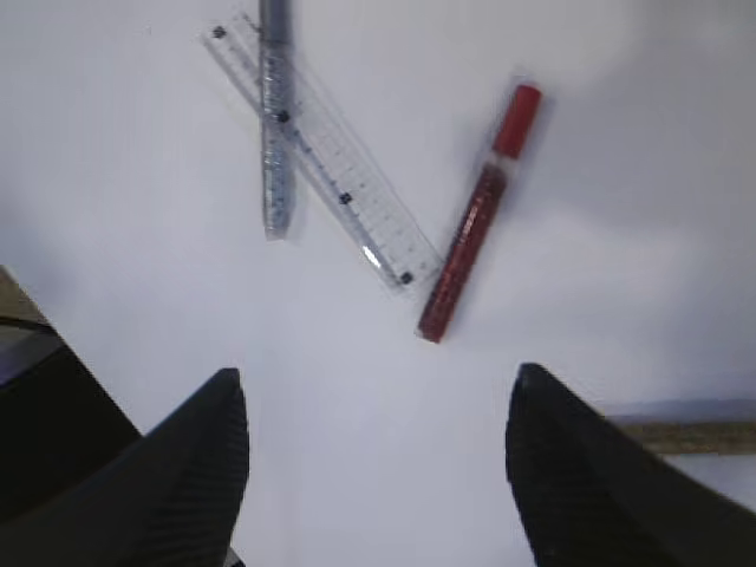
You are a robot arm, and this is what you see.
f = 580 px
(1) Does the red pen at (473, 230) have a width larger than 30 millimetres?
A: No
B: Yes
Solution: A
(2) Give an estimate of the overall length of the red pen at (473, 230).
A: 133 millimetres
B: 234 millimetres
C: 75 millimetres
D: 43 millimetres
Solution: A
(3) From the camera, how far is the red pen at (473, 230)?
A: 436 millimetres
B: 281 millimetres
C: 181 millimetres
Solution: B
